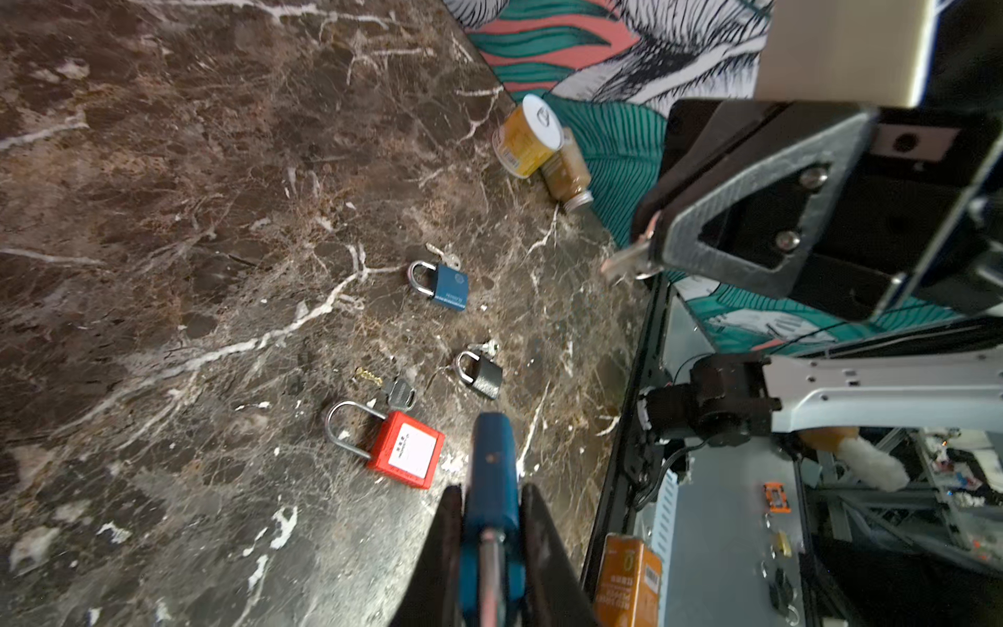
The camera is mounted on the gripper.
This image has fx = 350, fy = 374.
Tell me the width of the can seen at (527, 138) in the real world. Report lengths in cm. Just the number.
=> 9.6
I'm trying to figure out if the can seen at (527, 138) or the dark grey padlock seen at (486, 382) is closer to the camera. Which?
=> dark grey padlock
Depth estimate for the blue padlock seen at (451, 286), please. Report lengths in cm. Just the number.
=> 33.7
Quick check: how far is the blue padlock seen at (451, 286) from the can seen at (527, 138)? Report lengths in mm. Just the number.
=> 224
